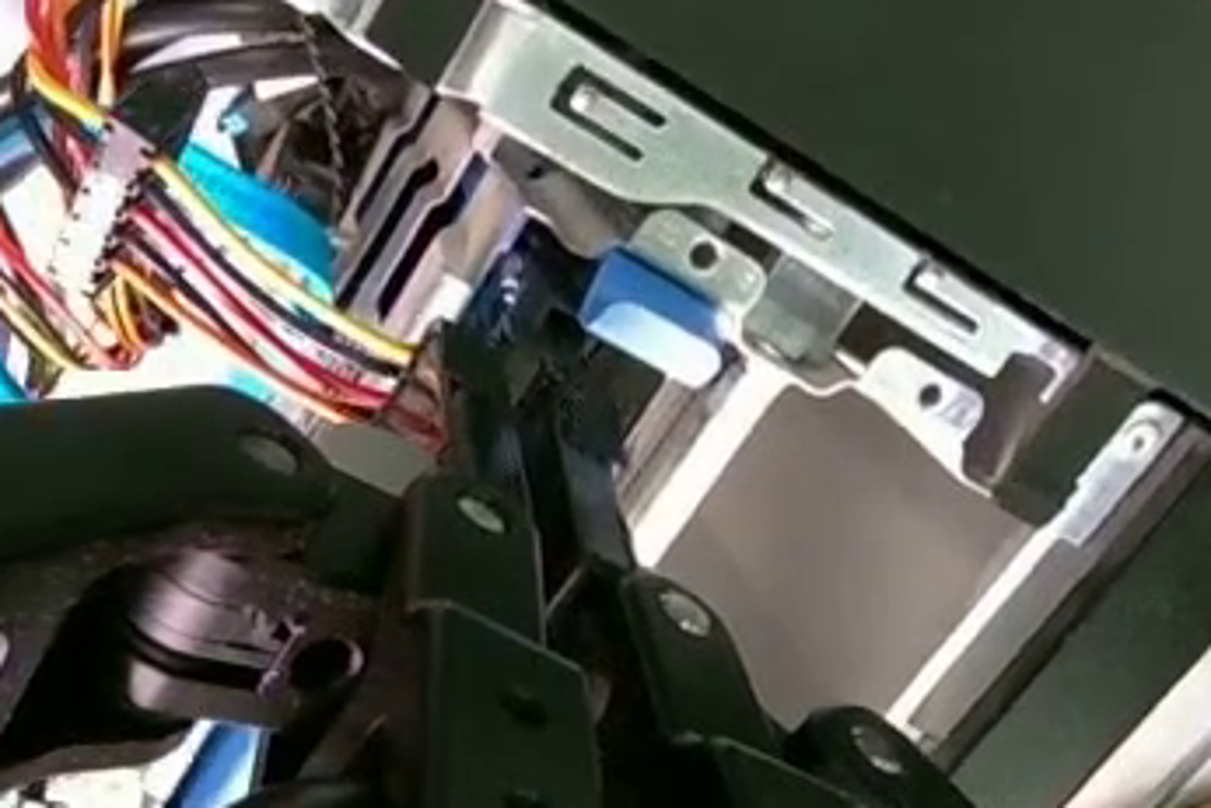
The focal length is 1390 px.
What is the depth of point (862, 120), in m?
0.142
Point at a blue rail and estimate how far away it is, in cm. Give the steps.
Position in the image: (659, 306)
Endpoints: (588, 279), (722, 355)
Apparent span = sqrt((722 - 588)^2 + (355 - 279)^2) = 154 px
True span ≈ 1.8 cm
Distance from the camera = focal length * true span / apparent span = 1390 * 1.8 / 154 = 16.2 cm
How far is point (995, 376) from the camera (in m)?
0.172
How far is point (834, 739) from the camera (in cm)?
11.9
